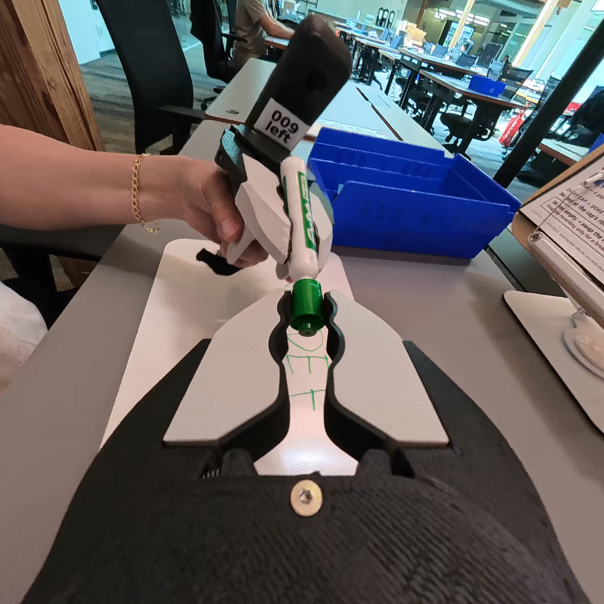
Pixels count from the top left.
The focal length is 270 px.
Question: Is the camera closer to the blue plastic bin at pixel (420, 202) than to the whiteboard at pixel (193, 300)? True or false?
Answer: false

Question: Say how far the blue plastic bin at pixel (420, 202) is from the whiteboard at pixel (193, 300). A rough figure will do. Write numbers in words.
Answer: twelve inches

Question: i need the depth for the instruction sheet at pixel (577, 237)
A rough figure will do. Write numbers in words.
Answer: twelve inches

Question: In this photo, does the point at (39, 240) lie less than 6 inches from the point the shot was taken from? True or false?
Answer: false

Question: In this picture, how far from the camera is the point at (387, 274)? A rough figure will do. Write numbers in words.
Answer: fifteen inches

